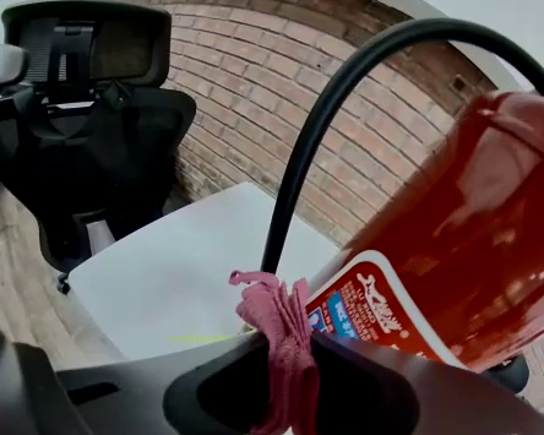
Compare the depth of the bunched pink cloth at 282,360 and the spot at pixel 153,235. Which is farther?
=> spot at pixel 153,235
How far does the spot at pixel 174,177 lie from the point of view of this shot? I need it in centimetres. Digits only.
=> 88.6
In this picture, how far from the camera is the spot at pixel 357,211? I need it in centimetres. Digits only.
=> 55.9
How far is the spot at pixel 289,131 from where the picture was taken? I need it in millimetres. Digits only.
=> 572
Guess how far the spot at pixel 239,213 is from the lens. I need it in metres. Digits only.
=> 0.538
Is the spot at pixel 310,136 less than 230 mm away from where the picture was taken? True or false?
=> true
